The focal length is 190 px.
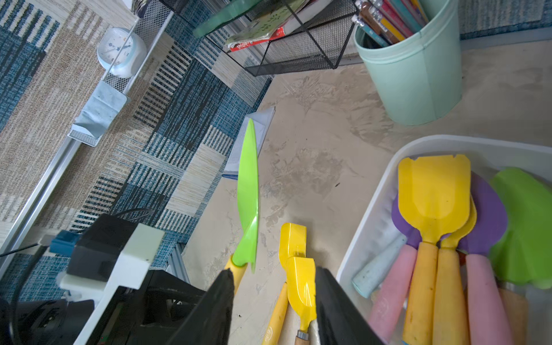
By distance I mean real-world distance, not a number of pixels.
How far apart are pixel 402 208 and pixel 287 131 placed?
0.35m

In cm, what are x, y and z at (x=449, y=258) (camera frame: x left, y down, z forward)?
(-18.9, 8.7, 20.6)

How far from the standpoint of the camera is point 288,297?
1.134 feet

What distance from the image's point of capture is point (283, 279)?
1.267 feet

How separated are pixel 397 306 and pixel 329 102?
40.3cm

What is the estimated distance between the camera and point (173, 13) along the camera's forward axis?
50.5 centimetres

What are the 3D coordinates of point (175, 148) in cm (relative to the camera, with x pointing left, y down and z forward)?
(32.9, -7.0, 66.1)

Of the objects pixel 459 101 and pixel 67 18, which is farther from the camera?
pixel 67 18

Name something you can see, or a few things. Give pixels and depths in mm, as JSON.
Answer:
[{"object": "storage box", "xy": [367, 215], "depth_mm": 256}, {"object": "mint-green cup", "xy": [418, 75], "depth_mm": 245}]

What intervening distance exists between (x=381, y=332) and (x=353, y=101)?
38.3 cm

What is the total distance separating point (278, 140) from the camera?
56.3cm

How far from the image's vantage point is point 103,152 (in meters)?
0.56

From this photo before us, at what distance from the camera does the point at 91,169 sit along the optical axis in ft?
1.81

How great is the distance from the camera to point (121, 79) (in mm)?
465

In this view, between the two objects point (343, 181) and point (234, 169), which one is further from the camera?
point (234, 169)

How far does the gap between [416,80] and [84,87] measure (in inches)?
28.23

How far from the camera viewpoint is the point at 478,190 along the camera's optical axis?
0.21 meters

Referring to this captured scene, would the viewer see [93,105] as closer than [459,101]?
No
